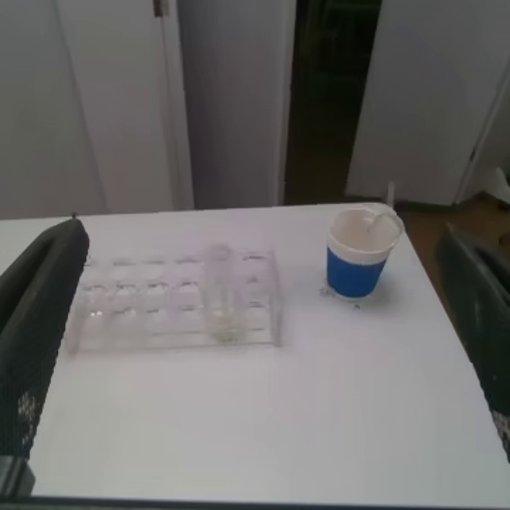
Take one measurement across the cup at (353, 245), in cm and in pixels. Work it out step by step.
Physical size ≈ 6.7 cm
Endpoints: (328, 233), (384, 260)
Size in the image = √((384 − 328)² + (260 − 233)²) = 62 px
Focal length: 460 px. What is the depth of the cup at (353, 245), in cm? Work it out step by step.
Depth = focal length × physical size / size in the image = 460 × 6.7 / 62 = 49.7 cm
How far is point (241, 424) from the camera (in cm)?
44.4
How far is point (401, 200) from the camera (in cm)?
174.5
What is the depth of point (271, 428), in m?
0.441
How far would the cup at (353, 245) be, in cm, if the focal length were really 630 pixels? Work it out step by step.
Depth = focal length × physical size / size in the image = 630 × 6.7 / 62 = 68.1 cm
